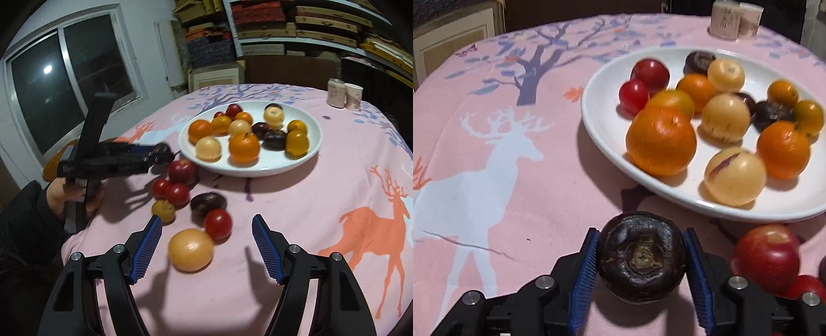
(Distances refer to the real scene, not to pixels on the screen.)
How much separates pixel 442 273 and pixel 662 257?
0.14 meters

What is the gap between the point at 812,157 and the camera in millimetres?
185

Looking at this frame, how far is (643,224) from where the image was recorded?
0.11 metres

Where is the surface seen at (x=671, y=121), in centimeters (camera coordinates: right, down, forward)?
(3.2, -2.9, 15.2)

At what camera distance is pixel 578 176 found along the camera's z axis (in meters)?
0.18

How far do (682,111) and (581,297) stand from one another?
0.15m

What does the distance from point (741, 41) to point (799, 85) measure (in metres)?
0.29

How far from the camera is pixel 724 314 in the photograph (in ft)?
0.20

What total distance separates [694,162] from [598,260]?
0.11 meters

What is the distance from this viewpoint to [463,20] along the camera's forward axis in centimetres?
93.1

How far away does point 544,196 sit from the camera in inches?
6.65

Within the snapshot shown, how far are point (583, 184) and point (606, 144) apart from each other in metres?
0.04

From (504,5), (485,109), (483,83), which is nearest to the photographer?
(485,109)

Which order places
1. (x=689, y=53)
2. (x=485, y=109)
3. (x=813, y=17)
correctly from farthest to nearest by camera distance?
(x=813, y=17) > (x=689, y=53) > (x=485, y=109)

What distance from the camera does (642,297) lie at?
0.09 metres

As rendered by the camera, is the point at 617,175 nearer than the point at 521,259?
No

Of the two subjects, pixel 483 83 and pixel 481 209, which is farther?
pixel 483 83

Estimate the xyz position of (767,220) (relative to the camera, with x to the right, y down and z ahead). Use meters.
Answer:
(0.078, 0.028, 0.114)

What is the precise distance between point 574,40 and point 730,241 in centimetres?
43.8

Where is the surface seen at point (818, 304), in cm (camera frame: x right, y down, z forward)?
(6.1, 4.3, 5.1)

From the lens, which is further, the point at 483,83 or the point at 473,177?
the point at 483,83

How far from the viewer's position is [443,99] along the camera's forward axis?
0.28 metres

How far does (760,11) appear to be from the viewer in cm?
42.0
